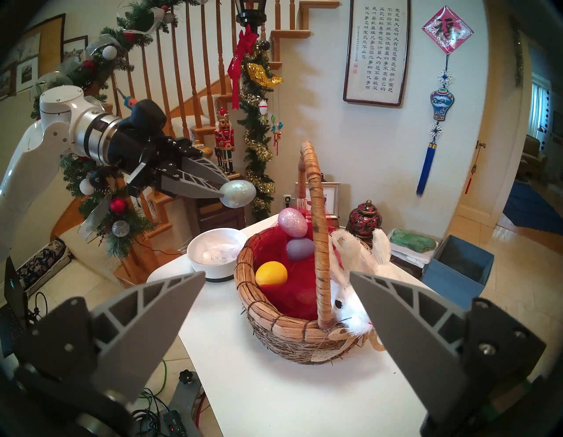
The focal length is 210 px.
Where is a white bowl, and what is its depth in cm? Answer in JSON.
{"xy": [214, 251], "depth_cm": 51.8}
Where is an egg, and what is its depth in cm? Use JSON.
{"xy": [270, 273], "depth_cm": 28.5}
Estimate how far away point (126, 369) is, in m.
0.057
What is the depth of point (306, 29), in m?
1.175
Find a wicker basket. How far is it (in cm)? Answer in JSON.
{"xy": [306, 342], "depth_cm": 22.8}
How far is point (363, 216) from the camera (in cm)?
135.8
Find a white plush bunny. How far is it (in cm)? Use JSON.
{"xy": [348, 311], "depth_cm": 20.6}
